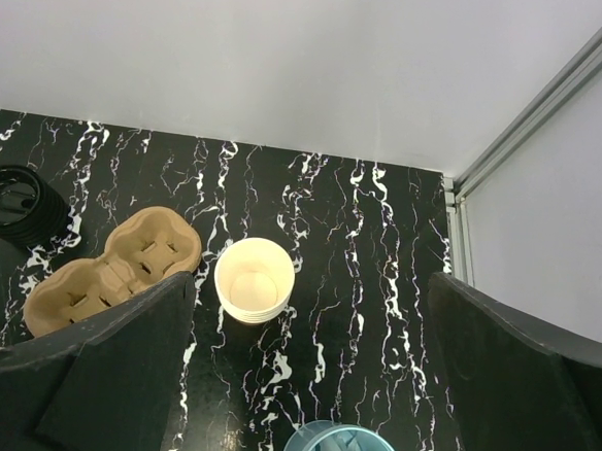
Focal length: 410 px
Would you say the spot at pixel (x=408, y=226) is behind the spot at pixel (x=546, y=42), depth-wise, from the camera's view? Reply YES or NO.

YES

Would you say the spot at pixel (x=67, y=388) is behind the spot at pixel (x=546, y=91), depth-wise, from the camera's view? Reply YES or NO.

NO

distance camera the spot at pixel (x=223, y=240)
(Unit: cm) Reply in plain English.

Its depth is about 61.2 cm.

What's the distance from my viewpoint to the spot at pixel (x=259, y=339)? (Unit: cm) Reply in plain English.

Roughly 56.0 cm from the viewpoint.

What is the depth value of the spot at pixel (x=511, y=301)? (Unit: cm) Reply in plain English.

That's 56.4 cm.

